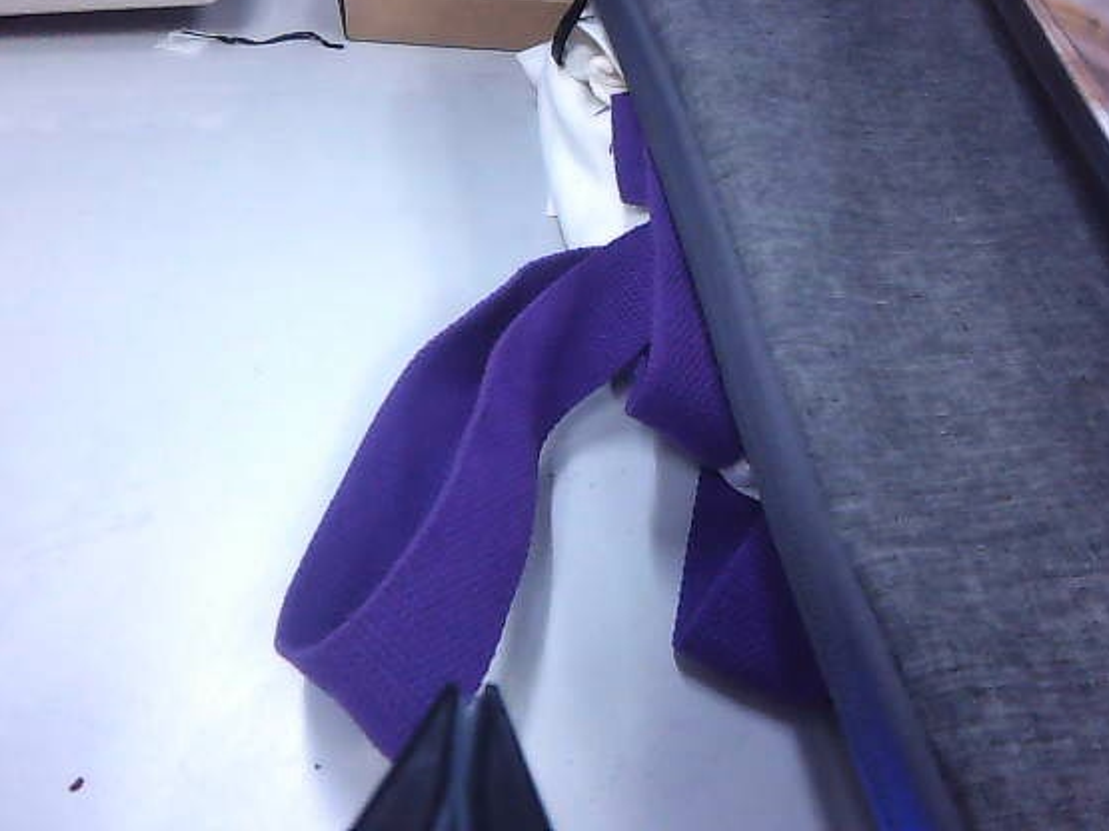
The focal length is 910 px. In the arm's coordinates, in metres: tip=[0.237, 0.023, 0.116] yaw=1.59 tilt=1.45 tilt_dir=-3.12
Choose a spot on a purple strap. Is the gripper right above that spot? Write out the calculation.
Purple strap: at (484, 474)
Going straight down, the gripper lands: below the image
Gap right in the image ≈ -0.007 m
Gap up in the image ≈ 0.100 m
Image right, in the arm's axes = (cos(yaw), sin(yaw)) = (cos(1.59), sin(1.59)) = (-0.019, 1.000)
Image up, in the arm's axes = (-sin(yaw), cos(yaw)) = (-1.000, -0.019)
Move = gap right × image right + gap up × image up = -0.007 × (-0.019, 1.000) + 0.100 × (-1.000, -0.019) = (-0.100, -0.009) m
New position = tip + move = (0.237, 0.023) + (-0.100, -0.009) = (0.137, 0.014) m
Distance to move = √((-0.100)² + (-0.009)²) = 0.100 m
Lined up (within 0.02 m)? 0.100 ≥ 0.02, so no
